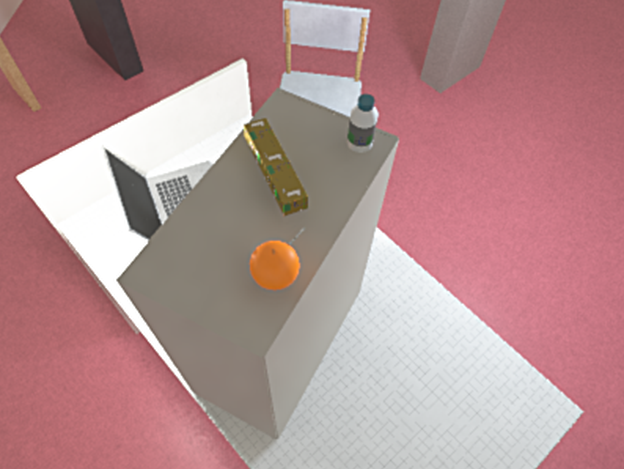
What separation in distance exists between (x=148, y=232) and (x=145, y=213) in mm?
89

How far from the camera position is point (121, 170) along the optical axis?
1.561 metres

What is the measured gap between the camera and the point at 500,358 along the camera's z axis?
1394 mm

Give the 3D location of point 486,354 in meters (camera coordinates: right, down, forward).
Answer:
(0.521, 0.358, 1.399)

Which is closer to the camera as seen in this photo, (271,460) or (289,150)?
(289,150)

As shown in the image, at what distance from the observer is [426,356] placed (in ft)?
4.562

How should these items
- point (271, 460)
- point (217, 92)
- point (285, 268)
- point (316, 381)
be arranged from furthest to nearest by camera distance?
1. point (217, 92)
2. point (316, 381)
3. point (271, 460)
4. point (285, 268)

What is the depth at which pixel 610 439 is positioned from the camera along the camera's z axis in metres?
2.146

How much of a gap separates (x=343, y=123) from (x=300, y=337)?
1.409 ft

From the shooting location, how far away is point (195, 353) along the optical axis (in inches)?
35.49

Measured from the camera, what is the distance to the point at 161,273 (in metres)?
0.782

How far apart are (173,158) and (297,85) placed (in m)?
1.162

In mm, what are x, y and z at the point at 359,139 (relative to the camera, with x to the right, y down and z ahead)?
(88, -173, 916)

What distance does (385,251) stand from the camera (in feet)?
5.232

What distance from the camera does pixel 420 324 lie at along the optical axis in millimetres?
1448

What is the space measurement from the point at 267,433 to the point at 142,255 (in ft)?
2.214
